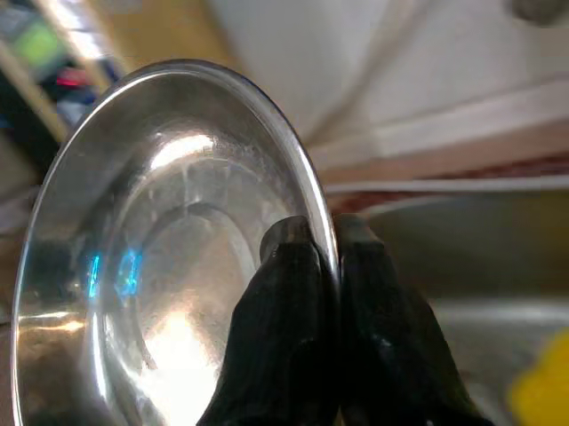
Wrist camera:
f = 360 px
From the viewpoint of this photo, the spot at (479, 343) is 33.5 centimetres away.
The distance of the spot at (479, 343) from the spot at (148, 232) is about 32.4 centimetres.
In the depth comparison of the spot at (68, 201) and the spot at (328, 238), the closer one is the spot at (328, 238).
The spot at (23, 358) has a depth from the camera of 16.5 centimetres.
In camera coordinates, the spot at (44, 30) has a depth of 28.6 centimetres.
